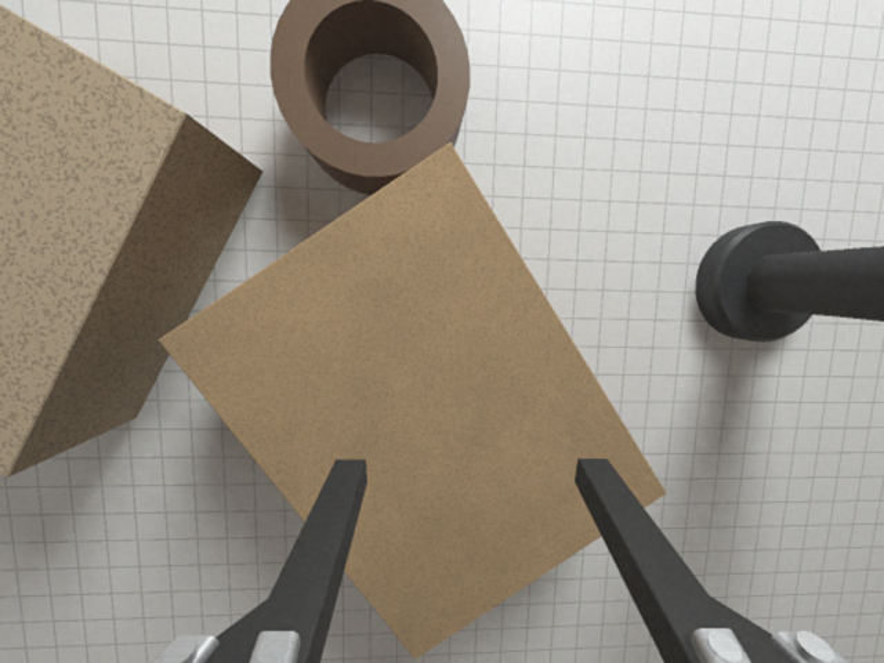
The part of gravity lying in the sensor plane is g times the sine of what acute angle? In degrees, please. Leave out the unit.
8
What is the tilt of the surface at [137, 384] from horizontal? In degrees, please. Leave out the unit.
90
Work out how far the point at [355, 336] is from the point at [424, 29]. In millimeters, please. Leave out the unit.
179
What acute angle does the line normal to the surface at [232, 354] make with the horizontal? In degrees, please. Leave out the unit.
90
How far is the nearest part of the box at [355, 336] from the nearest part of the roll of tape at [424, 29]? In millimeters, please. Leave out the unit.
10
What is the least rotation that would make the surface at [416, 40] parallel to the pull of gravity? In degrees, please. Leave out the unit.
0
